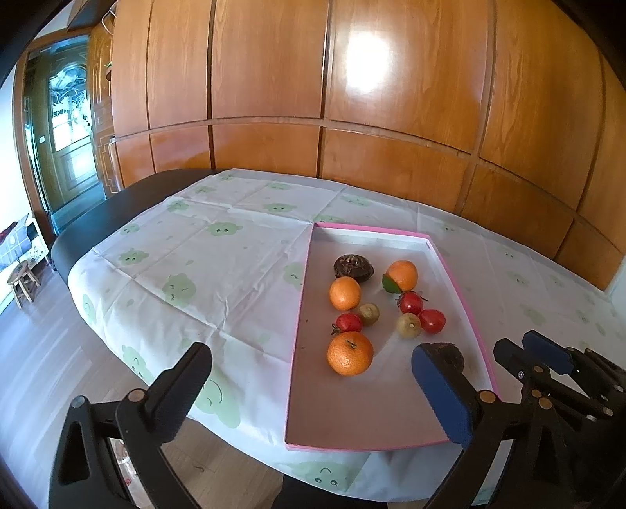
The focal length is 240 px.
Question: Pick the nearer of the spot at <301, 70> and the spot at <327, 414>. Reply in plain English.
Answer: Of the spot at <301, 70> and the spot at <327, 414>, nearest the camera position is the spot at <327, 414>.

Question: Tell me the distance between the spot at <129, 347> and the spot at <327, 414>. (Unit: cm) Reply in plain English.
Answer: The spot at <129, 347> and the spot at <327, 414> are 23.8 centimetres apart.

Question: is the spot at <166, 351> behind the spot at <346, 115> depth-wise
Answer: No.

Question: Estimate the extra distance from the camera to the spot at <258, 118> compared with the spot at <129, 347>. (Unit: cm) Reply in plain English.
Answer: How much farther the spot at <258, 118> is than the spot at <129, 347> from the camera: 35.5 centimetres.

Question: What depth does the camera see the spot at <227, 208> at (cm)? Reply in plain English.
Answer: From the viewpoint of this photo, the spot at <227, 208> is 46.0 centimetres away.

